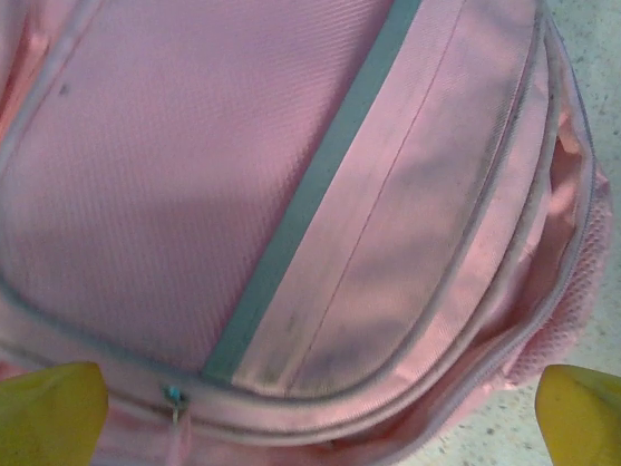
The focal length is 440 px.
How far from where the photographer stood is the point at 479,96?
15.8 cm

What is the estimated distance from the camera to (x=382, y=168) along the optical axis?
148 millimetres

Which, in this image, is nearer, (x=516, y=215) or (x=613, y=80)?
(x=516, y=215)

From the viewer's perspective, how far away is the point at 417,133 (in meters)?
0.152

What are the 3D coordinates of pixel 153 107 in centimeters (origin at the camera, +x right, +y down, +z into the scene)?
(-5.2, -4.2, 14.4)

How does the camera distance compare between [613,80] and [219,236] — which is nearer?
[219,236]

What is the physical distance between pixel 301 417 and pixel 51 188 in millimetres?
116

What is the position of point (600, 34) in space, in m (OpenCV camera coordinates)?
(0.223, -0.153, 0.327)

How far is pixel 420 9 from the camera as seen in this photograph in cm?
15.8

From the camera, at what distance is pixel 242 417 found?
0.525 ft

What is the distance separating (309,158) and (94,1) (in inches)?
3.66

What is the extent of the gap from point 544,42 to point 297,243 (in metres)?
0.132

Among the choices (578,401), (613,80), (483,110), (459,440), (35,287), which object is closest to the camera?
(578,401)

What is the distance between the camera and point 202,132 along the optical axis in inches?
5.74

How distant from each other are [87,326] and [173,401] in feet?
0.120

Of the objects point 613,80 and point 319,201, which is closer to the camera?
point 319,201

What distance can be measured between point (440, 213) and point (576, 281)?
0.339 feet

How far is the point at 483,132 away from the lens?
0.514 feet

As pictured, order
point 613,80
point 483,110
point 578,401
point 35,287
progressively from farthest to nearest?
point 613,80, point 483,110, point 35,287, point 578,401

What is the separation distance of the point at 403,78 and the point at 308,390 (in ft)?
0.364

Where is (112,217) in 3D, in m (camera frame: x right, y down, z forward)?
(-0.062, -0.005, 0.136)

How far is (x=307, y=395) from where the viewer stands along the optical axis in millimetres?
136

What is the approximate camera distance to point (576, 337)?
19.7 cm
